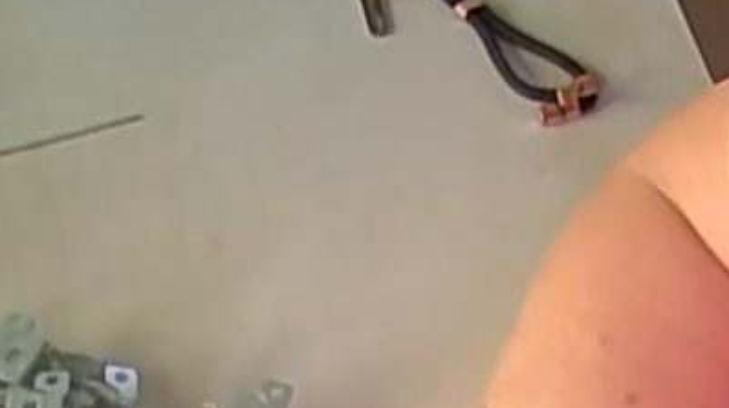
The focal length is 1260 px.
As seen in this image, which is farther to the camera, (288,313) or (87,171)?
(87,171)

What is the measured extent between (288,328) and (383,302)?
1.49 inches

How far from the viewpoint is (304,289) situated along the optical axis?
1.584ft

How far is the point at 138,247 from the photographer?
0.49 meters

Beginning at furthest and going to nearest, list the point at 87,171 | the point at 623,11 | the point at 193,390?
the point at 623,11 → the point at 87,171 → the point at 193,390

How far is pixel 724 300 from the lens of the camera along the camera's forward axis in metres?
0.38

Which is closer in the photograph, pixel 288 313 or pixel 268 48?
pixel 288 313

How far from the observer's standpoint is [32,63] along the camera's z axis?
0.58 meters

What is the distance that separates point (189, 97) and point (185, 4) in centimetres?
8.0

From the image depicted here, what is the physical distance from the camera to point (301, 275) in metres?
0.49

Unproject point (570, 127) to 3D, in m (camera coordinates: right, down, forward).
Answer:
(0.090, -0.034, 0.546)

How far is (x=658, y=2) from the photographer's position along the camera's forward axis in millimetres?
586

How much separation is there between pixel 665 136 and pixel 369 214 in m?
0.14

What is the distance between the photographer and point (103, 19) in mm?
595

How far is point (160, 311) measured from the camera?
0.47 m

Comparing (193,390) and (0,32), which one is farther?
(0,32)

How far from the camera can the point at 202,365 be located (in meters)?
0.47

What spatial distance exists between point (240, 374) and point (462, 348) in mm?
81

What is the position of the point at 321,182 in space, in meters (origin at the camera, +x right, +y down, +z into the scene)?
(-0.017, -0.009, 0.513)

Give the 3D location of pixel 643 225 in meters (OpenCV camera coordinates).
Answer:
(0.089, 0.007, 0.396)

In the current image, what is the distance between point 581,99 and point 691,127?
0.14 m

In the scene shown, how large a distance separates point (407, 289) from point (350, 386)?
0.164 feet

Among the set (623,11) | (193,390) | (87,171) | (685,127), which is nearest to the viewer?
(685,127)
